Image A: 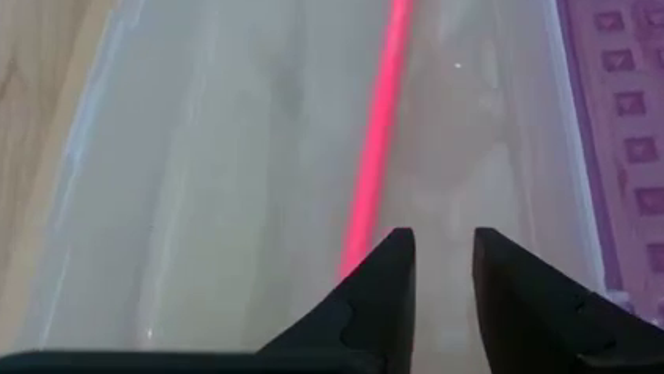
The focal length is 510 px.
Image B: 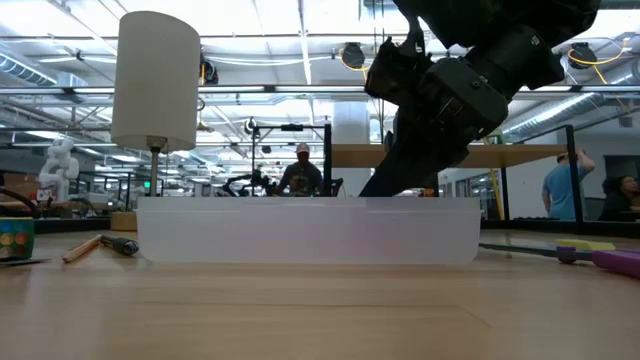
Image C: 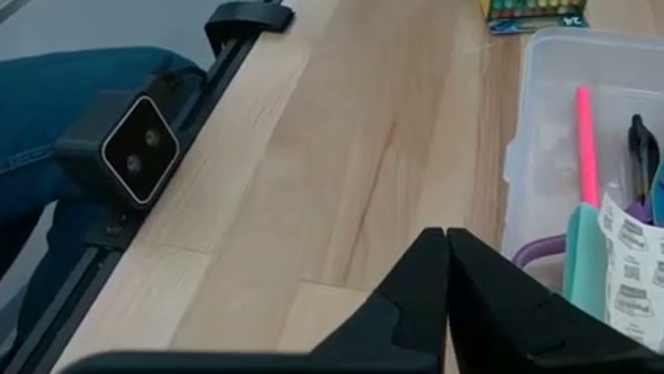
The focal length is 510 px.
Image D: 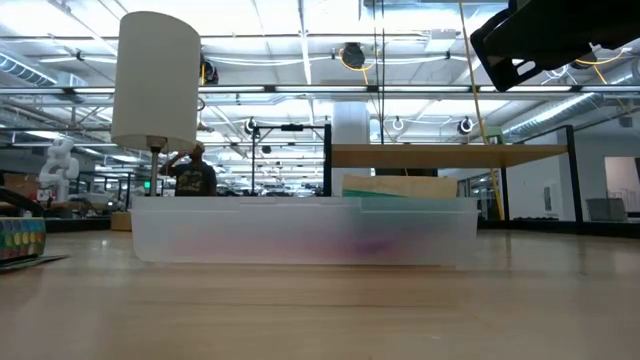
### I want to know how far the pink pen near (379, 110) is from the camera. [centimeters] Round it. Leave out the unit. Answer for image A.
17

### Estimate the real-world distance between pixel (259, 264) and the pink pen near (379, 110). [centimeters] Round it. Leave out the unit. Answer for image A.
6

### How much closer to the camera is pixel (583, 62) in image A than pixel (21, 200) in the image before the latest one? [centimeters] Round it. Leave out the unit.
48

